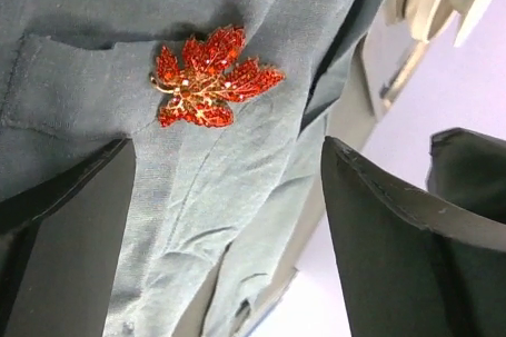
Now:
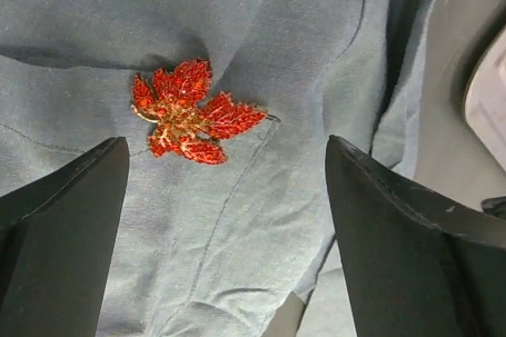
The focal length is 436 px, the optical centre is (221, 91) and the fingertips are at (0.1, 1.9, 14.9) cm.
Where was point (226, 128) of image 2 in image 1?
[247, 92]
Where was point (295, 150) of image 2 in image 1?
[289, 103]
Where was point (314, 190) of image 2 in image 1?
[291, 135]
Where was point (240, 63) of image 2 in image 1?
[258, 26]
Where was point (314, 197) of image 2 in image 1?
[289, 140]
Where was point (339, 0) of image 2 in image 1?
out of view
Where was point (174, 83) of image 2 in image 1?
[206, 53]
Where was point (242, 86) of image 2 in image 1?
[261, 48]
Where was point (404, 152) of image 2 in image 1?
[342, 90]
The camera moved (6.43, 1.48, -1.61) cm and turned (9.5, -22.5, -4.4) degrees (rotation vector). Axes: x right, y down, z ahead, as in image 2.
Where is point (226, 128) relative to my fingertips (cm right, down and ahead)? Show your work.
In image 1: (247, 92)
Lens distortion: small
Corrected for the turn = (247, 92) rotated by (-9.5, 22.5, 4.4) degrees = (432, 180)
Parallax in x = 432 - 226 = 206 px
Pixels from centre = 432 - 221 = 211 px
Depth = (focal length × move right - pixels from centre × move ahead) / parallax = (436 × 6.43 - 211 × (-1.61)) / 206 = (2803.48 - (-339.71)) / 206 = 3143.19 / 206 = 15.3 cm
Right of the camera = (x - centre x) × depth / focal length = (226 - 221) × 15.3 / 436 = 0.2 cm
Down from the camera = (y - centre y) × depth / focal length = (128 - 91) × 15.3 / 436 = 1.3 cm
From the fingertips = (right, down, depth) - fingertips = (0.2, 1.3, 15.3) - (0.1, 1.9, 14.9) = (0.1, -0.6, 0.4) cm
Between the fingers? maybe
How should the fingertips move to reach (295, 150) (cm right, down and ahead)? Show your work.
In image 1: (289, 103)
Lens distortion: small
Corrected for the turn = (289, 103) rotated by (-9.5, 22.5, 4.4) degrees = (486, 199)
Parallax in x = 486 - 295 = 191 px
Pixels from centre = 486 - 221 = 265 px
Depth = (focal length × move right - pixels from centre × move ahead) / parallax = (436 × 6.43 - 265 × (-1.61)) / 191 = (2803.48 - (-426.65)) / 191 = 3230.13 / 191 = 16.9 cm
Right of the camera = (x - centre x) × depth / focal length = (295 - 221) × 16.9 / 436 = 2.9 cm
Down from the camera = (y - centre y) × depth / focal length = (150 - 91) × 16.9 / 436 = 2.3 cm
From the fingertips = (right, down, depth) - fingertips = (2.9, 2.3, 16.9) - (0.1, 1.9, 14.9) = (2.8, 0.4, 2.0) cm
Between the fingers? no
